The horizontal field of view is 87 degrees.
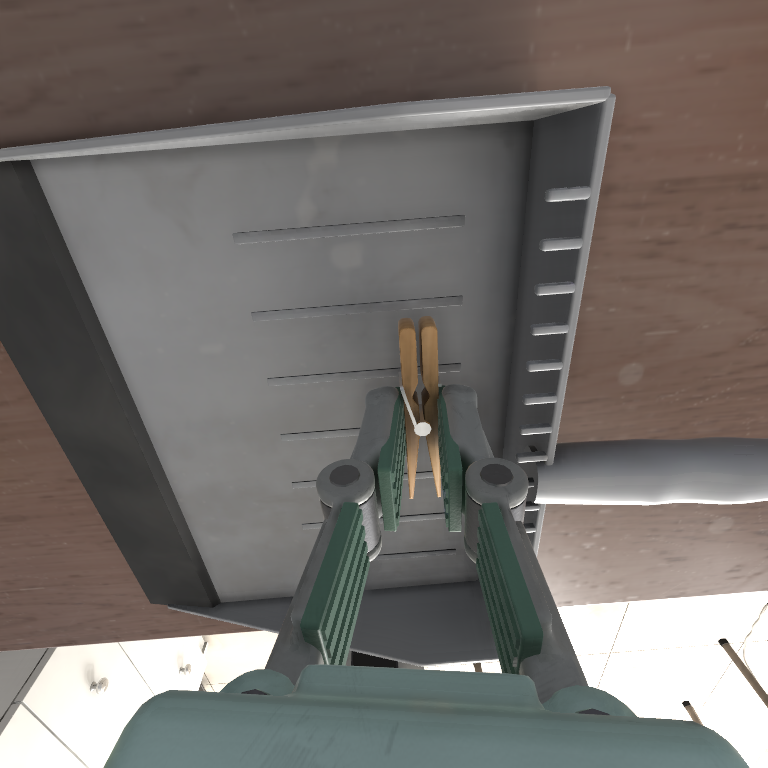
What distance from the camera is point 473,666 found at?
1811mm

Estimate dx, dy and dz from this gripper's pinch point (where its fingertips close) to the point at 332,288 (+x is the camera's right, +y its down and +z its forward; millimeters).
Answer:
(-33, -56, 23)

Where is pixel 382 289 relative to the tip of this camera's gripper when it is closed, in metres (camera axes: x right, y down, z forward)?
(-0.013, -0.056, 0.024)

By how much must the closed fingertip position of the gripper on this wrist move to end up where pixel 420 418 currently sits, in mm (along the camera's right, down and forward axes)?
(0, -6, 7)

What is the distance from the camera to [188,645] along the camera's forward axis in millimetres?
1457

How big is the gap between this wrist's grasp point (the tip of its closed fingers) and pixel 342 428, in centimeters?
6.4

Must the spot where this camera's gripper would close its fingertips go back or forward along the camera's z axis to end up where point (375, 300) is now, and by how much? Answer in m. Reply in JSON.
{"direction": "forward", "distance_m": 0.026}

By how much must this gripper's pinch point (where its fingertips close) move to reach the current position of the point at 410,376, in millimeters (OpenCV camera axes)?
(-4, -21, -2)

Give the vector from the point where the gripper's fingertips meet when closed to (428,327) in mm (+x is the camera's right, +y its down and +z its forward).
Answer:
(1, -36, -11)

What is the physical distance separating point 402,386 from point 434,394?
1.1cm

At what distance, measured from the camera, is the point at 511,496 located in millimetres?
92

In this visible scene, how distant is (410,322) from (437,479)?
0.063 metres

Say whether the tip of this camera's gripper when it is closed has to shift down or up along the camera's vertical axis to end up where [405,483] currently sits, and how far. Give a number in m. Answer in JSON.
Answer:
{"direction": "down", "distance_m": 0.033}

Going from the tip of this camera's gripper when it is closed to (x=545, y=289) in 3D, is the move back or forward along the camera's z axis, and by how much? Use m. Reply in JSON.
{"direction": "back", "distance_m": 0.019}

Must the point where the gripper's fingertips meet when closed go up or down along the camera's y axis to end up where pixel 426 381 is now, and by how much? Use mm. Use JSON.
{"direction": "up", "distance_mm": 19}

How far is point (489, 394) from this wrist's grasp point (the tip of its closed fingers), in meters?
0.063

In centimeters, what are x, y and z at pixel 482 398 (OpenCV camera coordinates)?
(4.5, 0.7, 18.5)

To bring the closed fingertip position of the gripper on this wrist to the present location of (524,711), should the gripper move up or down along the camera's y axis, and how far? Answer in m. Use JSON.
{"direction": "down", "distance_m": 0.020}

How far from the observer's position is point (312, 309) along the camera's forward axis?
0.526 feet
